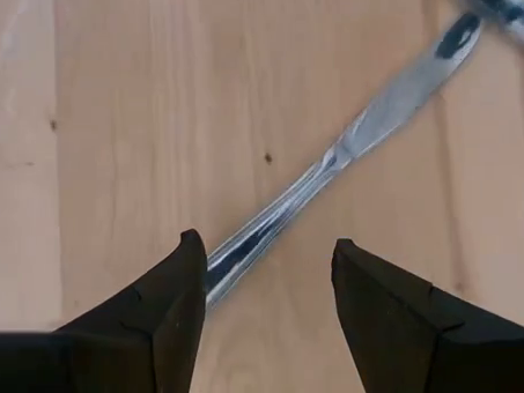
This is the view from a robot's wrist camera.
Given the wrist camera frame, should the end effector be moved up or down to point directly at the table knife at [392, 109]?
up
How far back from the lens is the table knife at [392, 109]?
7.4 inches
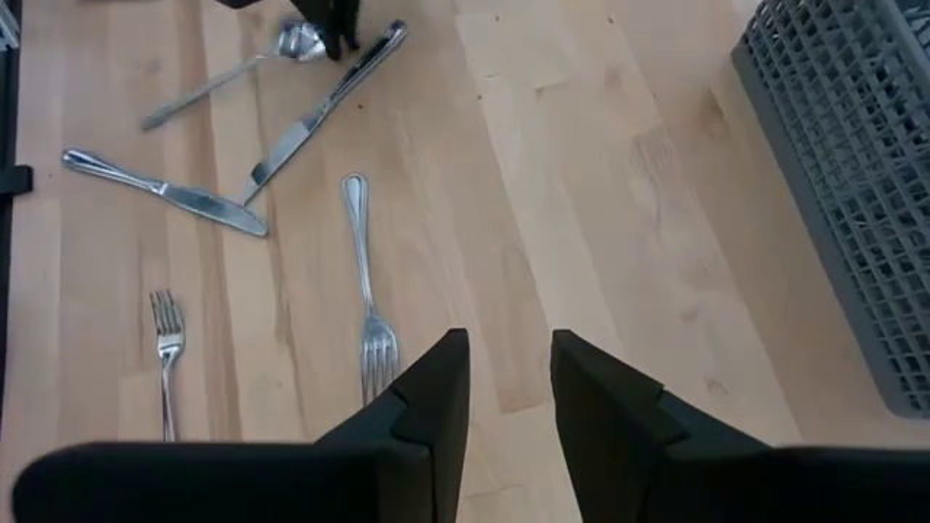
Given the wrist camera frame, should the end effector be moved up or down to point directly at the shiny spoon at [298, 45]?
up
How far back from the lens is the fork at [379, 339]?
13.7 inches
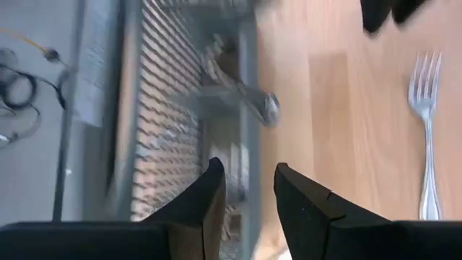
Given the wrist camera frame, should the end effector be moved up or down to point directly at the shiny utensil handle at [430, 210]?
down
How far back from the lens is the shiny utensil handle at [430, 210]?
9.9 inches
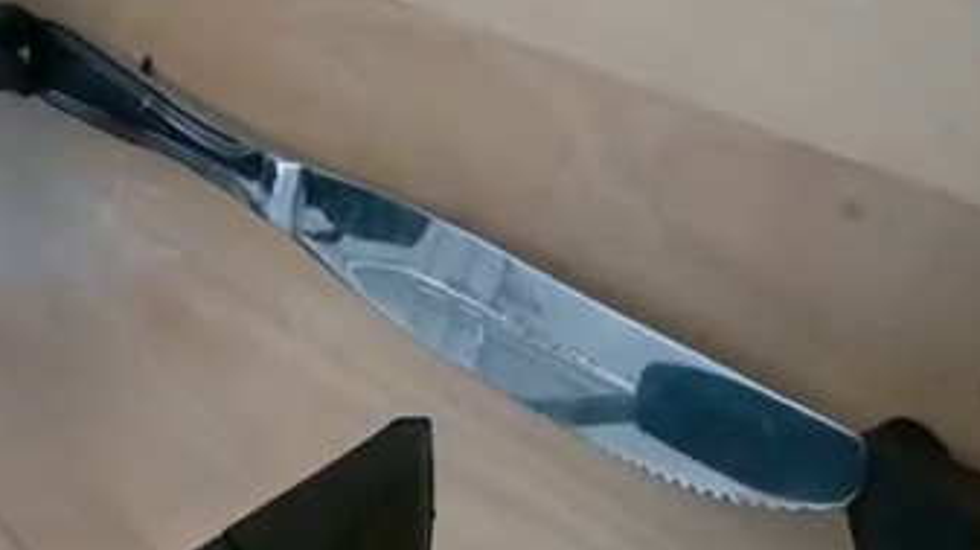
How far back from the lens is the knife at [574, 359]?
4.9 inches
